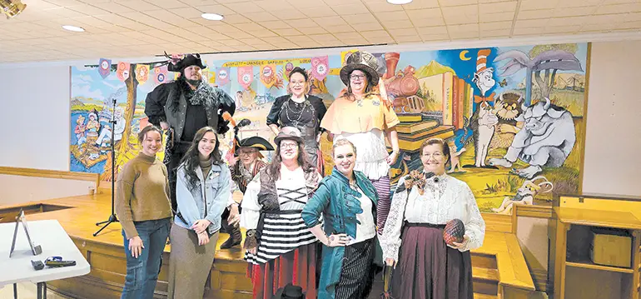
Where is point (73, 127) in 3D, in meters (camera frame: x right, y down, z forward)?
(-4.22, -0.37, 7.86)

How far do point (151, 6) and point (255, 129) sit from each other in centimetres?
271

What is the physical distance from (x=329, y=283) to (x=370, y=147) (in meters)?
1.07

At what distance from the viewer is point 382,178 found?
131 inches

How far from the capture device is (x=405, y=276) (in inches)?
104

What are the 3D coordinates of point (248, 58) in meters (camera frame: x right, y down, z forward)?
(-1.03, -1.30, 6.58)

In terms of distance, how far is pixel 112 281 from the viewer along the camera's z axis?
4.24 meters

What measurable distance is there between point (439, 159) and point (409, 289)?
766 mm

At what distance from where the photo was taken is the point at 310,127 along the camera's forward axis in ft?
12.6

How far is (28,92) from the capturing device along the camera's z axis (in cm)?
816

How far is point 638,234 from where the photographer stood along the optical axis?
12.4 feet

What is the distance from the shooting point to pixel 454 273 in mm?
2590

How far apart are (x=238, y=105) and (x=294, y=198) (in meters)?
3.97

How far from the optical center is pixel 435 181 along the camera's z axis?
2.59m

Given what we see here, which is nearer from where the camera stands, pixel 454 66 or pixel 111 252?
pixel 111 252

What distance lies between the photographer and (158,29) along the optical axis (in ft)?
16.7

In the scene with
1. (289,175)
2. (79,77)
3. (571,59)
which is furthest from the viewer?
(79,77)

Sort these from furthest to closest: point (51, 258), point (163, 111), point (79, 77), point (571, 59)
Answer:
1. point (79, 77)
2. point (571, 59)
3. point (163, 111)
4. point (51, 258)

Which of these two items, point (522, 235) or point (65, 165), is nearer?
point (522, 235)

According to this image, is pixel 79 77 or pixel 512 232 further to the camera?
pixel 79 77

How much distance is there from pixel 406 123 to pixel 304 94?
7.06ft

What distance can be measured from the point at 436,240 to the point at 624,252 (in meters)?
2.29

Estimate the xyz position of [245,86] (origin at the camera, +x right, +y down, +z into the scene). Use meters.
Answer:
(-1.08, -0.91, 6.61)
